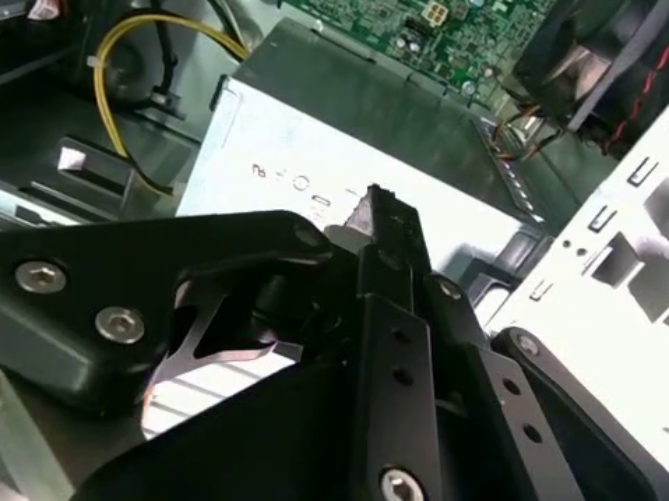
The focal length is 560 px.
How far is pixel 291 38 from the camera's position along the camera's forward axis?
0.296 meters

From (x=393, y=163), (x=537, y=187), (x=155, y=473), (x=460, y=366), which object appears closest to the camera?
(x=155, y=473)

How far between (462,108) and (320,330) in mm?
275

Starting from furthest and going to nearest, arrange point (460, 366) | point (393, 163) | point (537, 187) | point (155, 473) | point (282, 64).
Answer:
point (537, 187), point (282, 64), point (393, 163), point (460, 366), point (155, 473)

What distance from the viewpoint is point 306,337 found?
0.114 m

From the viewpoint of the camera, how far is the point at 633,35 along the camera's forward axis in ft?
0.609

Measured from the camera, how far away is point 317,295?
0.379 feet

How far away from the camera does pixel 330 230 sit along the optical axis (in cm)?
13.9

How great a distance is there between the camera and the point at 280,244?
4.37 inches

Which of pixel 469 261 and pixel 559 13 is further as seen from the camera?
pixel 559 13

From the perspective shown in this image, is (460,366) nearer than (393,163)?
Yes

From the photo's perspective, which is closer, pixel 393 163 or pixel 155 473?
pixel 155 473

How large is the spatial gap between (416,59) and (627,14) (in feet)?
0.468

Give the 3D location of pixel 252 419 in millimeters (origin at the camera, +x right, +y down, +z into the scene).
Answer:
(-11, 23, 76)

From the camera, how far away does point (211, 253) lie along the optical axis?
0.324 feet

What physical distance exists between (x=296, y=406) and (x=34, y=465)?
3.5 cm

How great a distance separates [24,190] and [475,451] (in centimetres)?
21.1

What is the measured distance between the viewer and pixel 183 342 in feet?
0.329

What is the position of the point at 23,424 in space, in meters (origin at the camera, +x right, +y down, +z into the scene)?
(-0.041, 0.023, 0.073)

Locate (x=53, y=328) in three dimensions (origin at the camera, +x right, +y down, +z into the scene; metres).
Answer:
(-0.036, 0.010, 0.071)

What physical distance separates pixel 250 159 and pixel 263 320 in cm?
11.8

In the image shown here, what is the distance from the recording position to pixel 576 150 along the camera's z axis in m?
0.258

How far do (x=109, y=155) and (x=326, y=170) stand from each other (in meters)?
0.088
